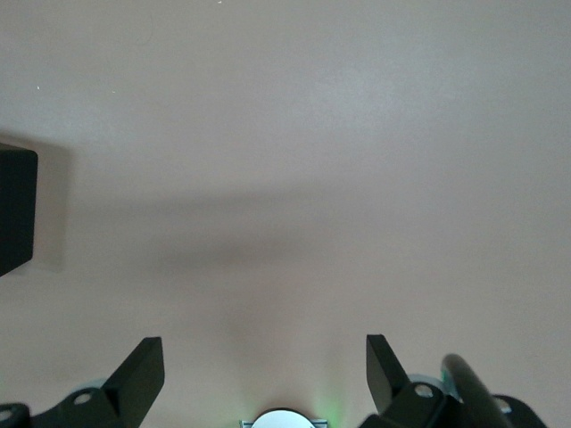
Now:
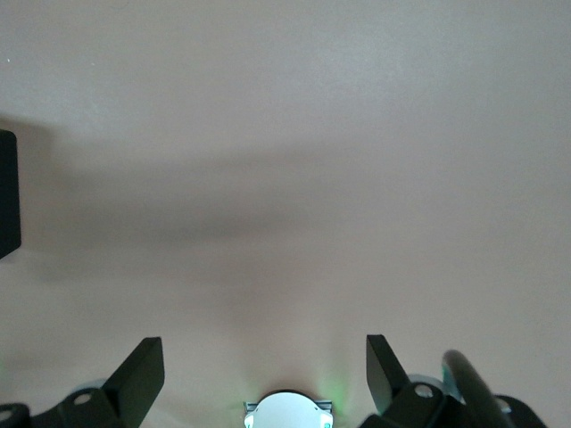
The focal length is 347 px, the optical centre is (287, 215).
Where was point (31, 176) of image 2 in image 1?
[48, 192]
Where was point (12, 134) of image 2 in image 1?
[34, 153]
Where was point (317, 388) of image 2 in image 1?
[312, 407]
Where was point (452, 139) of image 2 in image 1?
[439, 164]
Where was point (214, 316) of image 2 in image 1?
[214, 332]
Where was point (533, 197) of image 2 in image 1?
[516, 219]
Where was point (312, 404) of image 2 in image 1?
[308, 423]
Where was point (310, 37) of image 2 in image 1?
[309, 72]
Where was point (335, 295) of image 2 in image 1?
[331, 312]
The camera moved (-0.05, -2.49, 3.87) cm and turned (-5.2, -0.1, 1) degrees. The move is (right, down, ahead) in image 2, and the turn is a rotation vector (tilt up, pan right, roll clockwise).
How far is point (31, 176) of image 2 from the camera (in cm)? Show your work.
In image 1: (48, 192)
Lens distortion: small
With the camera's turn undone = (48, 192) rotated by (5.2, 0.1, -1) degrees = (46, 164)
Disparity in x = 46 - 31 = 15 px
Pixels from centre = 46 - 287 = -241 px
Depth = (focal length * move right - pixels from centre * move ahead) / disparity = (347 * (-0.05) - (-241) * 3.87) / 15 = (-17.35 - (-932.67)) / 15 = 915.32 / 15 = 61.0 cm
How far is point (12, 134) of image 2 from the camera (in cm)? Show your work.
In image 1: (34, 153)
Lens distortion: small
With the camera's turn undone = (34, 153) rotated by (5.2, 0.1, -1) degrees = (29, 125)
Disparity in x = 29 - 12 = 17 px
Pixels from centre = 29 - 287 = -258 px
Depth = (focal length * move right - pixels from centre * move ahead) / disparity = (347 * (-0.05) - (-258) * 3.87) / 17 = (-17.35 - (-998.46)) / 17 = 981.11 / 17 = 57.7 cm
